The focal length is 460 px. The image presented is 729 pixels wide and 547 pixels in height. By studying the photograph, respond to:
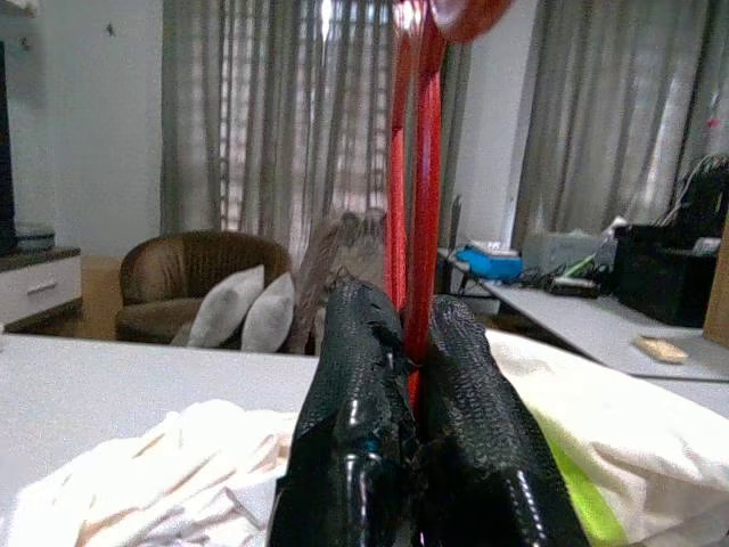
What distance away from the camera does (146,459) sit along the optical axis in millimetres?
337

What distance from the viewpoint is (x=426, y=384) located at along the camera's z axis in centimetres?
7.0

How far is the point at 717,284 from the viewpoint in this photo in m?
0.97

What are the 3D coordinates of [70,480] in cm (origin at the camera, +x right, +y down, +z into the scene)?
(-19.1, 13.8, 30.6)

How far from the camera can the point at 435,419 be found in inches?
2.52

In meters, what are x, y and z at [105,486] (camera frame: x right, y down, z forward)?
(-0.169, 0.142, 0.306)

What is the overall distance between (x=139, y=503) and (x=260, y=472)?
0.251ft

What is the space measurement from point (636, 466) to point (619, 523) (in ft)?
0.11

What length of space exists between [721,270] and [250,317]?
1.21 metres

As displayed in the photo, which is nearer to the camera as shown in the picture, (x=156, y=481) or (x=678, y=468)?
(x=678, y=468)

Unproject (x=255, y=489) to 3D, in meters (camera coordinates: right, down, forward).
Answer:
(-0.070, 0.144, 0.304)

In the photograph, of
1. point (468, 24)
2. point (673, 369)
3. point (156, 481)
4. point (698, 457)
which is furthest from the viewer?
point (673, 369)

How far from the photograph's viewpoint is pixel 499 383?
2.62 inches

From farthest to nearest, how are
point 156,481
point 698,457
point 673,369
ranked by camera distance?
point 673,369
point 156,481
point 698,457

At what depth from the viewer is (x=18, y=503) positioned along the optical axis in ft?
0.94

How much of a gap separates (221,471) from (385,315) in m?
0.29

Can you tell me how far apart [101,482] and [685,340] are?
1082mm

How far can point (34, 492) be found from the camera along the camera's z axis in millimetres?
295

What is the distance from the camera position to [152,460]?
336 mm

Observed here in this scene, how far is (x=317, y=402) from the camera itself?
2.49 inches

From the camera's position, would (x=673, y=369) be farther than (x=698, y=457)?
Yes

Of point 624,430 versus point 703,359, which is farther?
point 703,359
